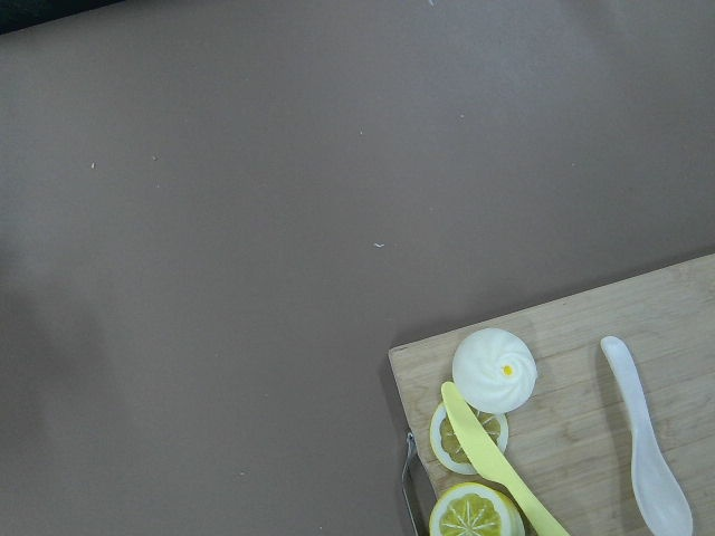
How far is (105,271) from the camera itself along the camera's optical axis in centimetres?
39.3

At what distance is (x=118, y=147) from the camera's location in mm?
408

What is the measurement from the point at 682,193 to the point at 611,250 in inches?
3.26

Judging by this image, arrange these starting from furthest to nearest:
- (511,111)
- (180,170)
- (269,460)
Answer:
(511,111) > (180,170) > (269,460)

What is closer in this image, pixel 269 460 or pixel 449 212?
pixel 269 460

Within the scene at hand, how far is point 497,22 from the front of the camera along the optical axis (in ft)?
1.471

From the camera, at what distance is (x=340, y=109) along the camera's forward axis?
42.6 centimetres

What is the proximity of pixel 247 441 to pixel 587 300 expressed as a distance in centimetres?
27.9

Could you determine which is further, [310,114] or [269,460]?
[310,114]

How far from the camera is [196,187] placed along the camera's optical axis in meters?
0.408

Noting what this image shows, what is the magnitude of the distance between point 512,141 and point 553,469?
0.260 meters

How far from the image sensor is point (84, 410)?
1.240 feet

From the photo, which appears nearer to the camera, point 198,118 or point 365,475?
point 365,475

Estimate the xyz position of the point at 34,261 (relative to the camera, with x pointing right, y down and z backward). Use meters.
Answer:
(-0.244, -0.007, -0.391)

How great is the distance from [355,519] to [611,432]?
201 mm

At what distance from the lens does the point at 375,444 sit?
15.32 inches

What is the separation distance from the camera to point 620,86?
448 millimetres

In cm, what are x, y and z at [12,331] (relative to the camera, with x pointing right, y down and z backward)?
(-25.5, 4.4, -38.2)

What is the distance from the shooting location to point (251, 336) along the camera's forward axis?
394 mm

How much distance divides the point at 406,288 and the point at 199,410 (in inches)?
7.10

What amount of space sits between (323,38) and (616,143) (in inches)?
10.33

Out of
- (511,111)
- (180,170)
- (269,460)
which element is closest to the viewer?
(269,460)

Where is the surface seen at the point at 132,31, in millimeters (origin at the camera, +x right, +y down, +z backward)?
(-184, -196, -423)
